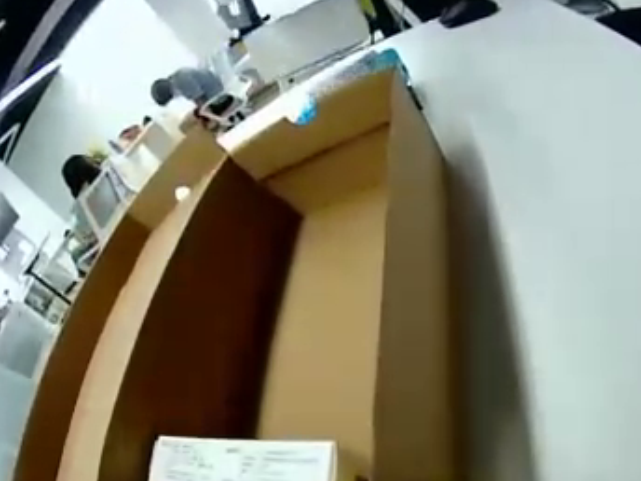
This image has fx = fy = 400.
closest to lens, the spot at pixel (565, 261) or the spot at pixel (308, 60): spot at pixel (565, 261)
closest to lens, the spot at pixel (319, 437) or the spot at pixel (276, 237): spot at pixel (319, 437)
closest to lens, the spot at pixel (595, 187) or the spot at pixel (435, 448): spot at pixel (435, 448)
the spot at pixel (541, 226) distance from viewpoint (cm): 20.3
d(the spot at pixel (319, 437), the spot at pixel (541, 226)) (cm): 17.4
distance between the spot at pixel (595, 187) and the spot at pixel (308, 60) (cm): 25.0
